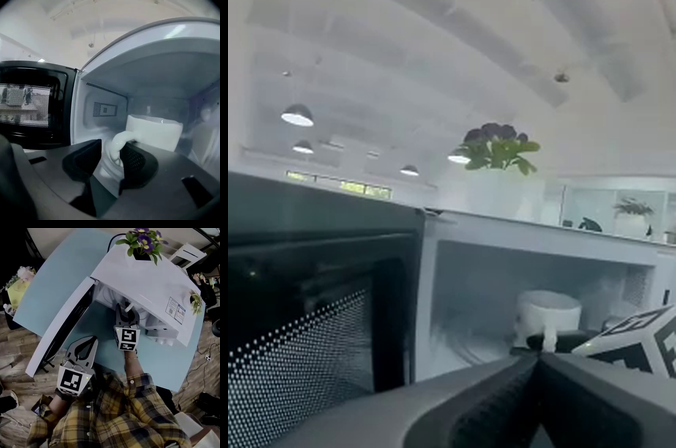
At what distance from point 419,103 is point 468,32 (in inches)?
82.11

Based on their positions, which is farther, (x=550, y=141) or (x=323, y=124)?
(x=323, y=124)

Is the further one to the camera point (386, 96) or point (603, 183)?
point (386, 96)

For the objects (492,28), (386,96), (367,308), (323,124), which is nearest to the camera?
(367,308)

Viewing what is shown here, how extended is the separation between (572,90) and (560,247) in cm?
431.8

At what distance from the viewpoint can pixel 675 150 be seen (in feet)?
7.936

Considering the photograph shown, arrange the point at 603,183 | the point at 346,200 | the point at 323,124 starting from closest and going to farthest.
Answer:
the point at 346,200 < the point at 603,183 < the point at 323,124

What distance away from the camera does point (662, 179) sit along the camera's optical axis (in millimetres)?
2696

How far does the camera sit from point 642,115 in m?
2.829

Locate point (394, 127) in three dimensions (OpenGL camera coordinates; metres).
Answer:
(-1.426, 2.254, -5.645)

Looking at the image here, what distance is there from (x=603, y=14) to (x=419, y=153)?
493.4 cm

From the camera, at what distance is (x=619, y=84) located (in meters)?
2.716

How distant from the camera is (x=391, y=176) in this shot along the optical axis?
20.134 feet

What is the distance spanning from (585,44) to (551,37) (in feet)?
1.499

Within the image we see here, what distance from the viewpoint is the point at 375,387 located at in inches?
7.91

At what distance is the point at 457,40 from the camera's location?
310.3cm

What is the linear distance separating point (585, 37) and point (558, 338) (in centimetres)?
346.7

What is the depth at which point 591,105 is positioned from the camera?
3552 millimetres

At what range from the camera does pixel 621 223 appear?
339mm

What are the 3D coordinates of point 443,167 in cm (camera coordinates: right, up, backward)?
(-24.9, 142.0, -616.7)

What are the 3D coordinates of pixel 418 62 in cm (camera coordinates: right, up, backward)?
(-71.0, 268.0, -373.2)

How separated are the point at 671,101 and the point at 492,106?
3.341 meters

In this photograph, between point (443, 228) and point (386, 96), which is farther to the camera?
point (386, 96)
